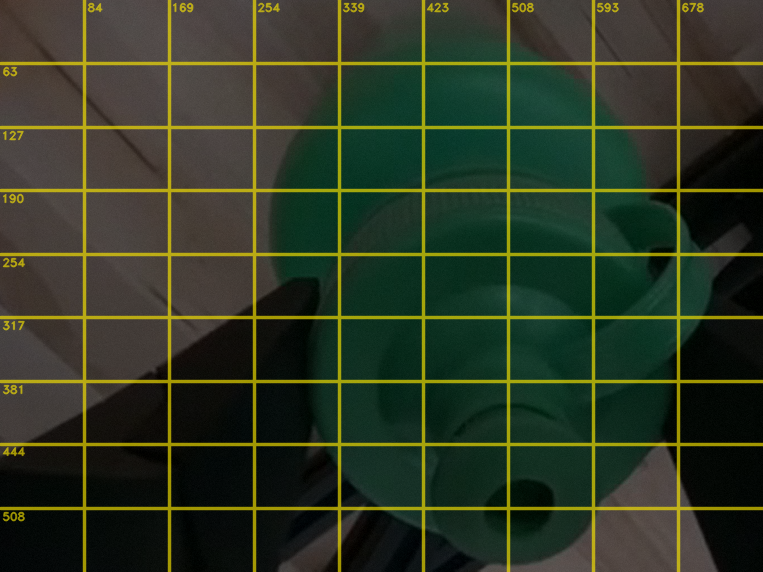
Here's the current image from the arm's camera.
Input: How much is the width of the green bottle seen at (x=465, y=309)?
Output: Maybe 7.5 cm.
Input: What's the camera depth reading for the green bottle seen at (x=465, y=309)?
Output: 9.0 cm from the camera.
